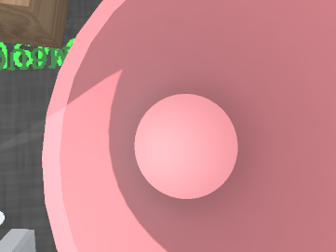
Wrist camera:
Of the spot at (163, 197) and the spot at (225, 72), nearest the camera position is the spot at (225, 72).
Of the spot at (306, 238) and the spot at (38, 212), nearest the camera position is the spot at (306, 238).
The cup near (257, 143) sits 146 millimeters from the camera.
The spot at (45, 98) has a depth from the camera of 159 millimeters.
